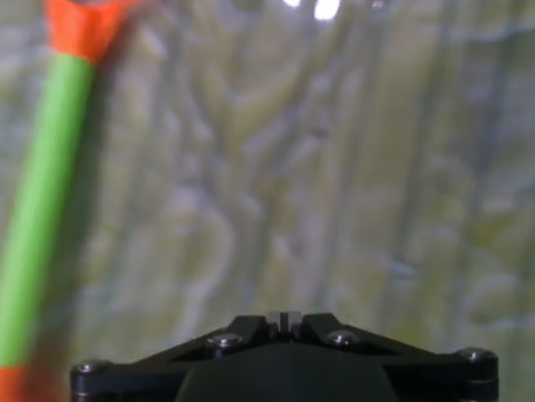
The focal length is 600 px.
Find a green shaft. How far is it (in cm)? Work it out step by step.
Pixel: (44, 186)
Endpoints: (1, 366), (74, 56)
Size in the image = sqrt((74 - 1)^2 + (366 - 56)^2) = 318 px
Real size ≈ 16.9 cm
Distance = focal length * real size / size in the image = 600 * 16.9 / 318 = 31.9 cm
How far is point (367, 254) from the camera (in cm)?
35.7
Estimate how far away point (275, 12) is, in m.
0.366
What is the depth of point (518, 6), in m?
0.376
